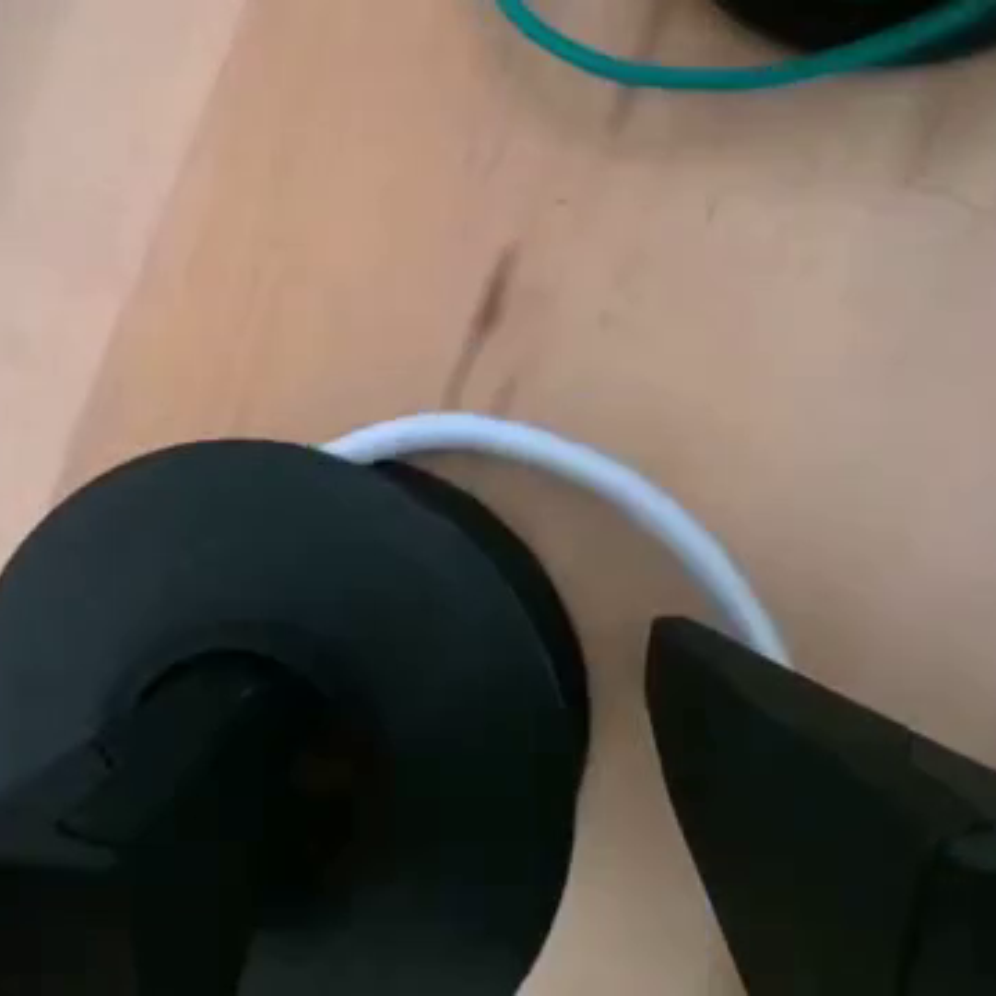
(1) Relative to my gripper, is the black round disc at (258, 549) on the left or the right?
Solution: left
